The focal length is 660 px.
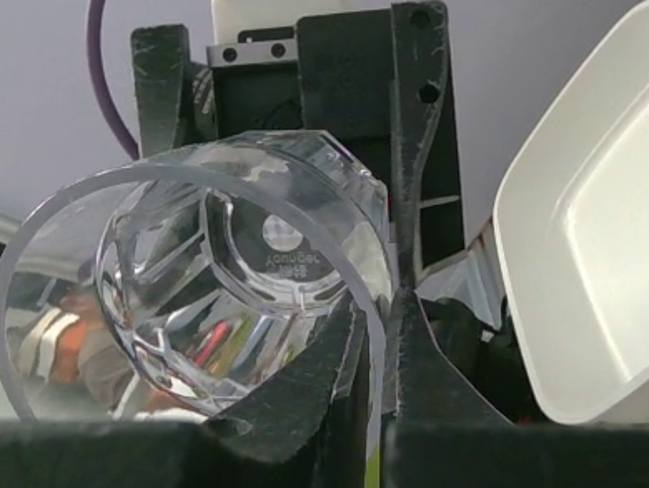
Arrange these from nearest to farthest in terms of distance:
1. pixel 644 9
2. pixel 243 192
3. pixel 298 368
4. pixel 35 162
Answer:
pixel 298 368 < pixel 243 192 < pixel 644 9 < pixel 35 162

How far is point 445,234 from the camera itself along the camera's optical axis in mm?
244

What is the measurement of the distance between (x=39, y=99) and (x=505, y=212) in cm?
55.9

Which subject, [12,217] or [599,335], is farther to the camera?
[12,217]

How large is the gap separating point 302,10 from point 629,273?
1.394 feet

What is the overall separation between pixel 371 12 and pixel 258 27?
0.05 m

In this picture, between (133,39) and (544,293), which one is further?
(544,293)

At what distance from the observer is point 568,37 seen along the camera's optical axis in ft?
2.41

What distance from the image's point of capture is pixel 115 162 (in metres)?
0.84

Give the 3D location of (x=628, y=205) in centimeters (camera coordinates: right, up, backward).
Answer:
(29.4, 3.7, -60.2)

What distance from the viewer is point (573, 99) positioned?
2.126 ft

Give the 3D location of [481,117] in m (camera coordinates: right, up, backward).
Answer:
(0.196, 0.158, -0.794)

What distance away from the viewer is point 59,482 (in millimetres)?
34

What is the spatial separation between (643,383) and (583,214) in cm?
31.3

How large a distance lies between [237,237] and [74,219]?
4.2 centimetres

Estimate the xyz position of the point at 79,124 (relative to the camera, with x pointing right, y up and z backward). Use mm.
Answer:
(-293, 145, -822)

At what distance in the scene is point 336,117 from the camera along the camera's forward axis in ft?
0.85

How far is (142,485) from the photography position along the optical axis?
0.110ft

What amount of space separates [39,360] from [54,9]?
0.71 m

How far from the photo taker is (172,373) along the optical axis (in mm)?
167

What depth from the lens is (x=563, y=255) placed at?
0.66m

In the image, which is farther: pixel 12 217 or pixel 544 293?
pixel 12 217

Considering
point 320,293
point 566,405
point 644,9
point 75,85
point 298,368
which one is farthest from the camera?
point 75,85
